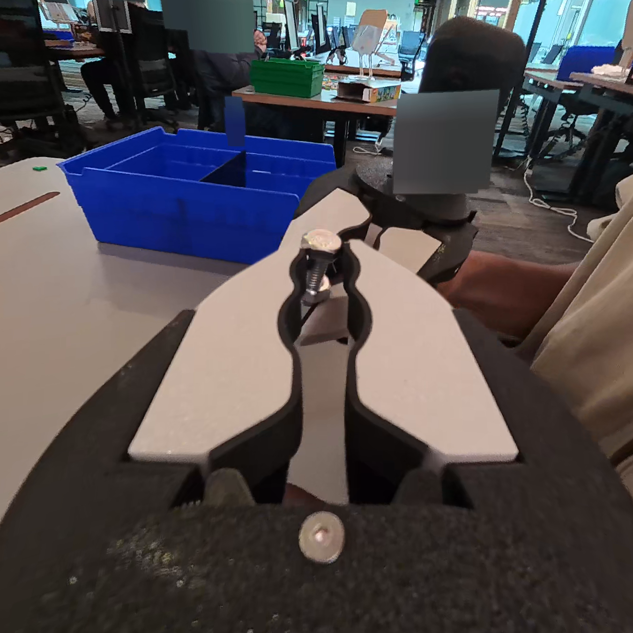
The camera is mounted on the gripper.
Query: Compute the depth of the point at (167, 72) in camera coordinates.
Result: 335 centimeters
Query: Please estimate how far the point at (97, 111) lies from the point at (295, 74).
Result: 357 centimeters
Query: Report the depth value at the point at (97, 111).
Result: 396 centimeters
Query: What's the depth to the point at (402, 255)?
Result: 18 centimeters
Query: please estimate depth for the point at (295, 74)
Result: 152 centimeters
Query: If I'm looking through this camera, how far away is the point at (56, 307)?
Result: 38 centimeters
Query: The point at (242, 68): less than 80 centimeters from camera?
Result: no
